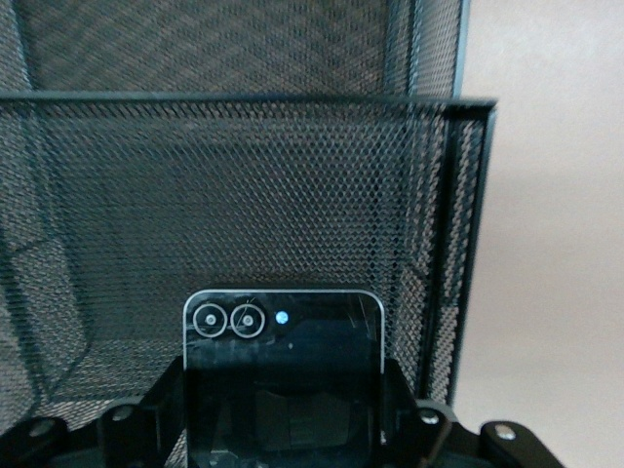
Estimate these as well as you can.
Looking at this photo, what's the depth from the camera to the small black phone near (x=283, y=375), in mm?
~140 mm
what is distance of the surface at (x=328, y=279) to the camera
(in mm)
~303 mm
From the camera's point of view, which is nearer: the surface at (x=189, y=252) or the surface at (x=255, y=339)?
the surface at (x=255, y=339)
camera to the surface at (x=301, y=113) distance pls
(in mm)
~139 mm
